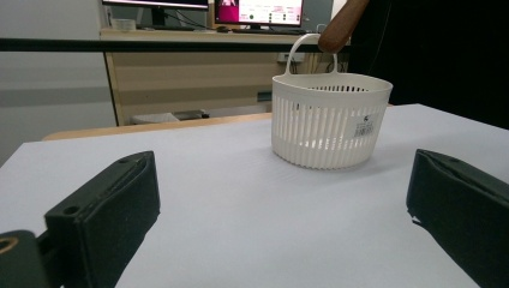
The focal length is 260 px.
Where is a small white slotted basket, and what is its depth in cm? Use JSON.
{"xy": [329, 105], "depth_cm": 29.0}
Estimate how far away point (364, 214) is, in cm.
25.3
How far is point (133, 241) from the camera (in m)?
0.073
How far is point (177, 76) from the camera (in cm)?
138.9
